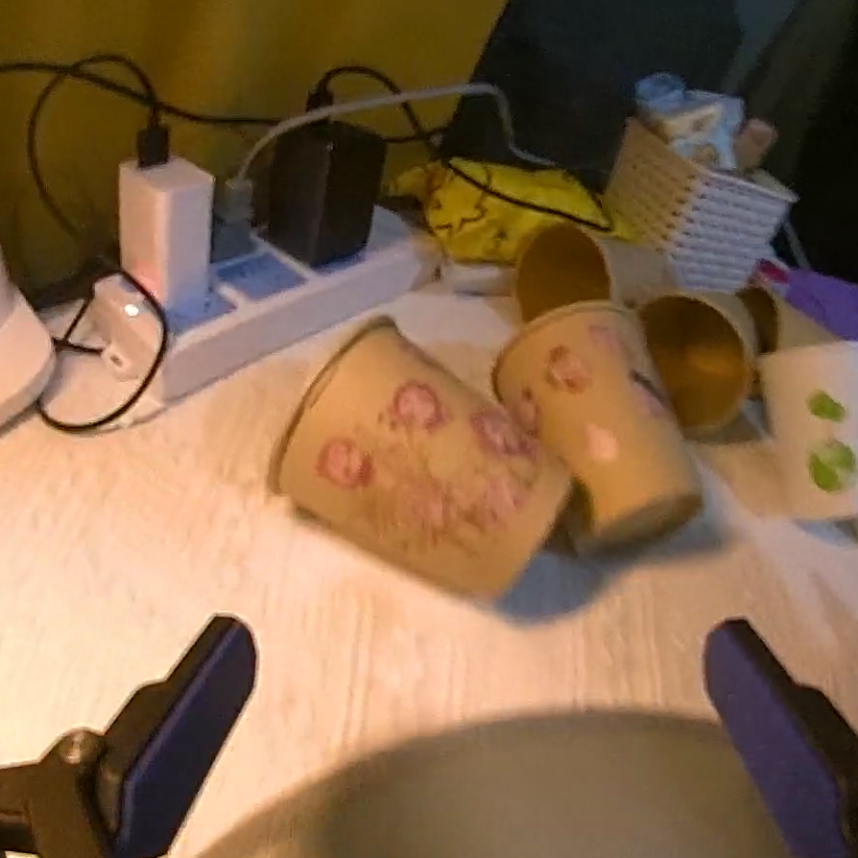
Is the white basket nearer the camera than the brown paper cup at (391, 449), or is it the reverse? Answer in a sentence. Of the brown paper cup at (391, 449) and the white basket, the one nearer the lens is the brown paper cup.
Measure the width of the brown paper cup at (391, 449) from the image. Answer in a sentence. The physical width of the brown paper cup at (391, 449) comes out to 8.2cm.
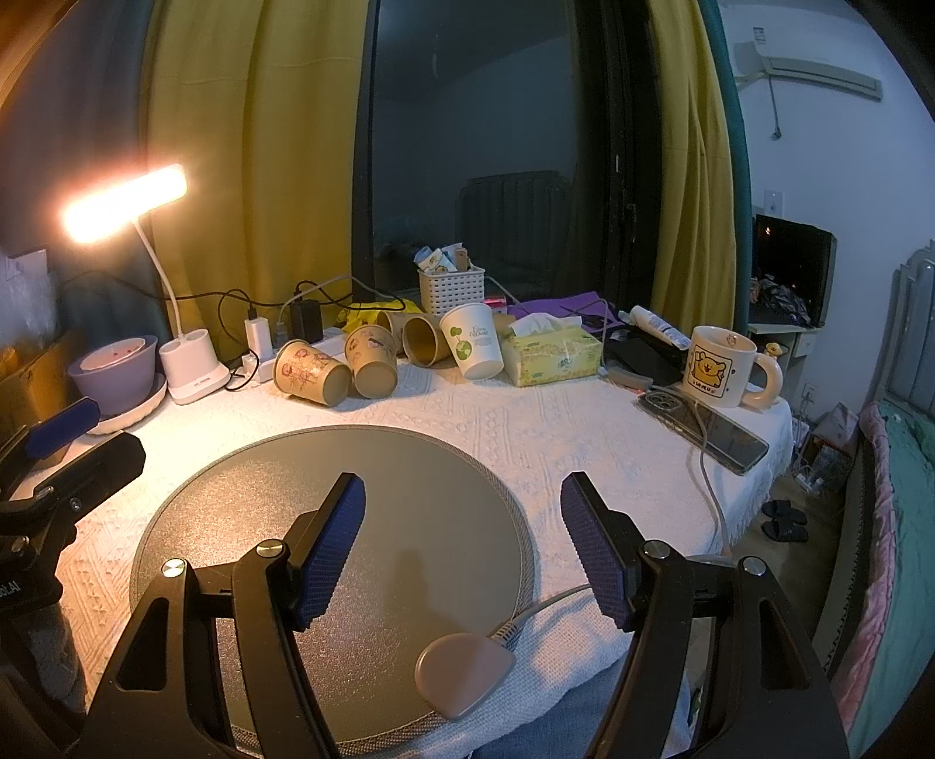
Is the brown paper cup at (307, 372) nearer the camera than the white basket, or is it the reverse? Answer in a sentence. Of the white basket and the brown paper cup at (307, 372), the one nearer the lens is the brown paper cup.
